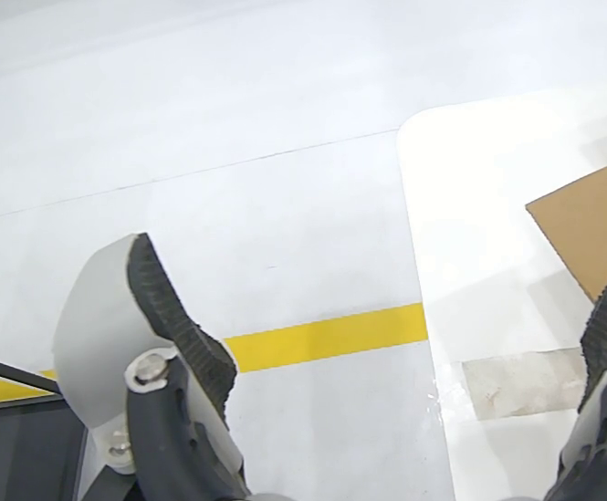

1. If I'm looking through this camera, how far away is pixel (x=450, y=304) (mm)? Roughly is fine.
Close to 361 millimeters.
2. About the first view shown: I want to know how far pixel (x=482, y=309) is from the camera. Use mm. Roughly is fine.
The depth is 351 millimeters.
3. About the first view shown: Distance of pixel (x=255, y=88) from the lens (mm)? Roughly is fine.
Roughly 1653 millimeters.
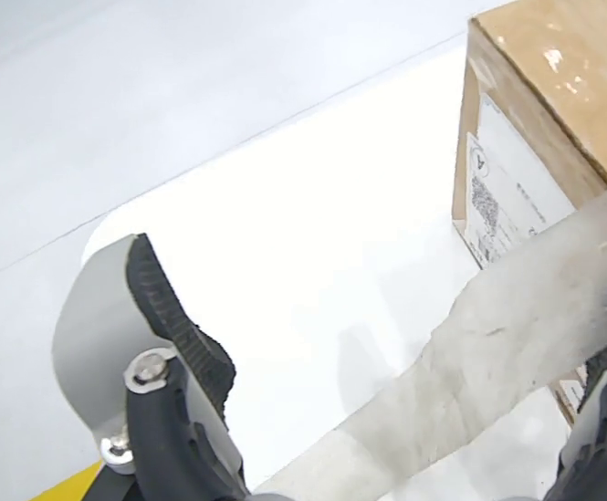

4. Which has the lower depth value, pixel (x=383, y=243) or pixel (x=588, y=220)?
Looks like pixel (x=588, y=220).
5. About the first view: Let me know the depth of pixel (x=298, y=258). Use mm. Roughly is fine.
Roughly 1221 millimeters from the viewpoint.
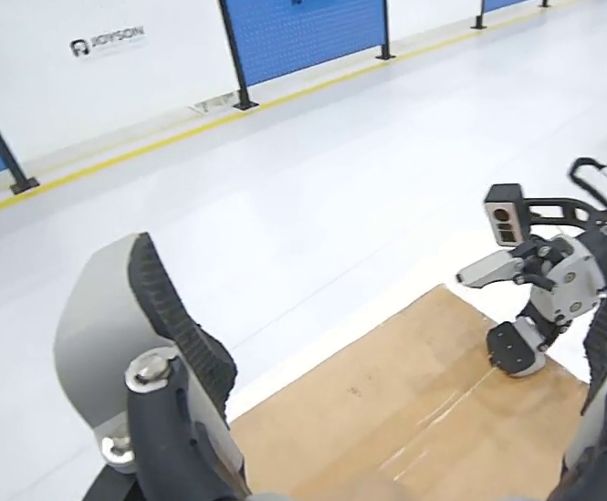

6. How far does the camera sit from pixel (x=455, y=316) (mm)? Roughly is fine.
Approximately 452 millimeters.
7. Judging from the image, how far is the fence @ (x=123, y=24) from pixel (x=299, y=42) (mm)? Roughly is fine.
Just about 1190 millimeters.
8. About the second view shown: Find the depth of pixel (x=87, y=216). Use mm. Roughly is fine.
Depth: 1264 millimeters.
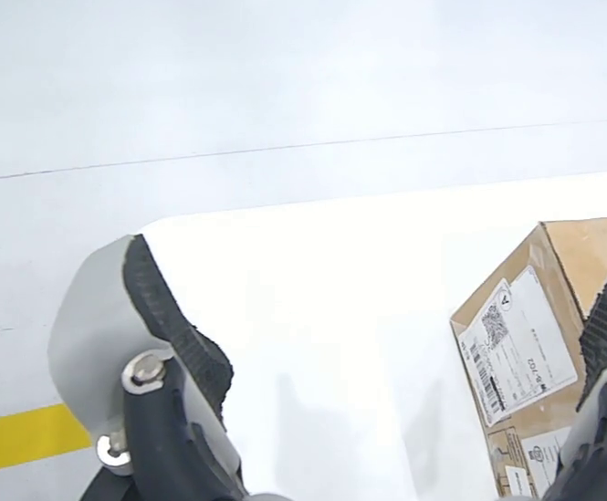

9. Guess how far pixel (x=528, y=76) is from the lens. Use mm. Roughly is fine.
It's 1548 millimeters away.
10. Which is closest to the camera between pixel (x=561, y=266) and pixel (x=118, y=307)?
The nearer one is pixel (x=118, y=307).
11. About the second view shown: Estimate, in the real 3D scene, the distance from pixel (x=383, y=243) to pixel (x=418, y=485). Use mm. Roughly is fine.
Just about 152 millimeters.
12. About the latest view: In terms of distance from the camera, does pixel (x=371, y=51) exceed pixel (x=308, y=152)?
Yep.
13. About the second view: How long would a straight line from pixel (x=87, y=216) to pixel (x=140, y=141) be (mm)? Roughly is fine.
253 millimeters or so.
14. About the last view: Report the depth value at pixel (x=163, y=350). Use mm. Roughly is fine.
I'd estimate 86 millimeters.
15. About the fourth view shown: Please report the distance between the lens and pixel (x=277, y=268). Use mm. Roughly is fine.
Approximately 391 millimeters.
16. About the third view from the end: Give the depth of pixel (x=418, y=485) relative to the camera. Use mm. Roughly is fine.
I'd say 235 millimeters.
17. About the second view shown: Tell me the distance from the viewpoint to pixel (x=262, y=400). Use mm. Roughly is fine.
278 millimeters from the camera.
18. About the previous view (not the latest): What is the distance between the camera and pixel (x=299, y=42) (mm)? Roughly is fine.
Its depth is about 3235 millimeters.
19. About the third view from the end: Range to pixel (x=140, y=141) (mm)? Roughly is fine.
Around 1330 millimeters.
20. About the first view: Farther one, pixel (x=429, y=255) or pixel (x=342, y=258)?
Pixel (x=342, y=258) is further away.
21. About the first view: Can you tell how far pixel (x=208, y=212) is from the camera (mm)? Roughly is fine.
Approximately 1397 millimeters.
